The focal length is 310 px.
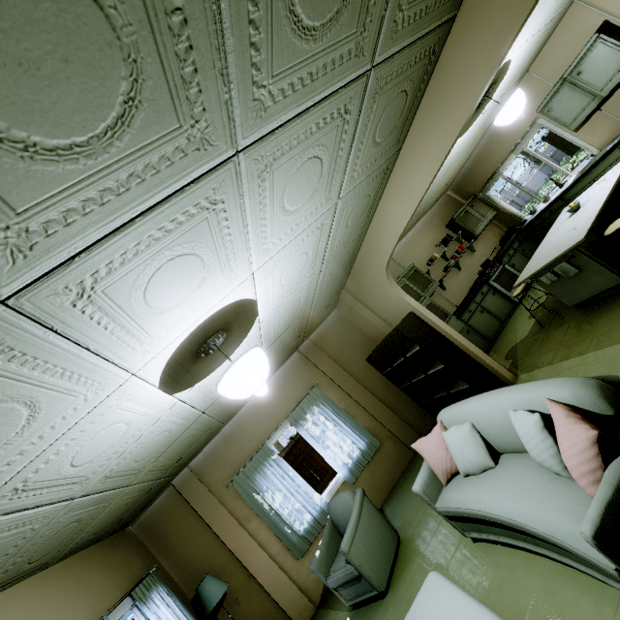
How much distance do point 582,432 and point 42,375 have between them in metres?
2.46

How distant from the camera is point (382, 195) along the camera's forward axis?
355 centimetres

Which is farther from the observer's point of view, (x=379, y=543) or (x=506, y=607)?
(x=379, y=543)

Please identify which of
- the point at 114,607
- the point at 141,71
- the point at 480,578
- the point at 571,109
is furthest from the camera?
the point at 571,109

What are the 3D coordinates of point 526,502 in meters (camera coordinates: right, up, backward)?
(1.36, -1.21, -1.95)

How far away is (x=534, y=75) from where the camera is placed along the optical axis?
568cm

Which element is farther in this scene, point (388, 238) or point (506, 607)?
point (388, 238)

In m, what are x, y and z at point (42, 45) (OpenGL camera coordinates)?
(-0.58, 0.58, -0.67)

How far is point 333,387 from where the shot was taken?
19.2ft

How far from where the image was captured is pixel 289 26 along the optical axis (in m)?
1.13

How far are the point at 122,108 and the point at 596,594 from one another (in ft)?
10.4

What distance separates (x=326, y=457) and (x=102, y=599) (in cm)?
325

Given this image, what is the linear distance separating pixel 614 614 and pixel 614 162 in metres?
6.66

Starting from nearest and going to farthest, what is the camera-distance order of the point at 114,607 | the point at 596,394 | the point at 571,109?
the point at 596,394 < the point at 114,607 < the point at 571,109

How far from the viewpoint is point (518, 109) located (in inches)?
163

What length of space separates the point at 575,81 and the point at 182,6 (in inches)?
280

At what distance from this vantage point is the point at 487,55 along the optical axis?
2.13 metres

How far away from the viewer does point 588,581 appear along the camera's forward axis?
1.83 m

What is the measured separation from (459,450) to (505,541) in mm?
668

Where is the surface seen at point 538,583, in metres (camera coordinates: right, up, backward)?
(1.52, -1.83, -2.07)

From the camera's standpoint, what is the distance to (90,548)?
11.9 ft

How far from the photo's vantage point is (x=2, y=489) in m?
1.61

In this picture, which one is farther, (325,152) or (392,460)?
(392,460)
